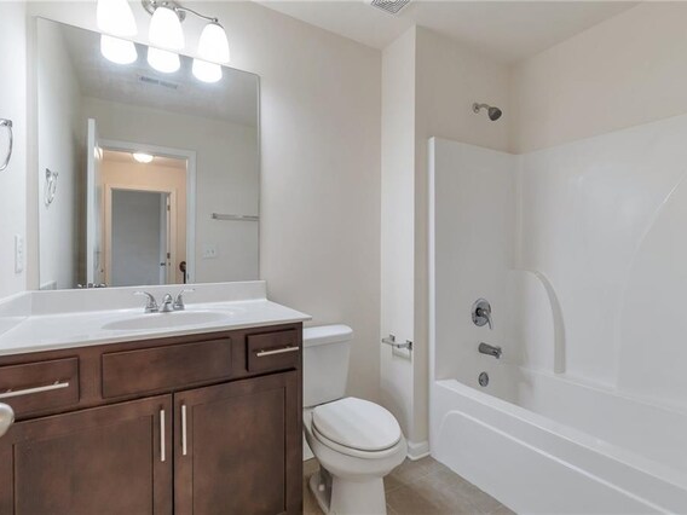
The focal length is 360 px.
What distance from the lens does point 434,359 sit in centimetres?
201

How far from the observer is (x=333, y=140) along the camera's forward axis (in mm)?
2078

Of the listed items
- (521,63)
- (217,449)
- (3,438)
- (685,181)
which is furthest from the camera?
(521,63)

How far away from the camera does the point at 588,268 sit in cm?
205

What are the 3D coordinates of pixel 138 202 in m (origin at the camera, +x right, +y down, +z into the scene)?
(-0.93, -0.25, 1.63)

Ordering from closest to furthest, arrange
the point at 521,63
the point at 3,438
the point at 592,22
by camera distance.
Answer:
the point at 3,438 → the point at 592,22 → the point at 521,63

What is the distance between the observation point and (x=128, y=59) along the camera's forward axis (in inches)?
62.1

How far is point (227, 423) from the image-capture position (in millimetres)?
1261

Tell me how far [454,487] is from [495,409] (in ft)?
1.51

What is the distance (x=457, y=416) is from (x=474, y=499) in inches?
14.0

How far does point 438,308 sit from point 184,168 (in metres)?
1.50

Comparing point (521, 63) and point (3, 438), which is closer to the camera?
point (3, 438)

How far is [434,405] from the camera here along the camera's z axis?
6.58 feet

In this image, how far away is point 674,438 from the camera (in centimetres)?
163

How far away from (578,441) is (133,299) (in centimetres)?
186

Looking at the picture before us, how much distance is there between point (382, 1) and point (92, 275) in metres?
1.86

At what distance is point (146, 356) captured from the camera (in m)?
1.12

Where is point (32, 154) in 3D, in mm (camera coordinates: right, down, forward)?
(-1215, -403, 1403)

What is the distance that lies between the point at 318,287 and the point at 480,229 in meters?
1.06

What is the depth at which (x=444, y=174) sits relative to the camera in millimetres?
2049

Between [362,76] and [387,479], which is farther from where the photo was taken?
[362,76]

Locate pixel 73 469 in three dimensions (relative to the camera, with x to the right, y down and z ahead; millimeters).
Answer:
(-778, 611, 1036)
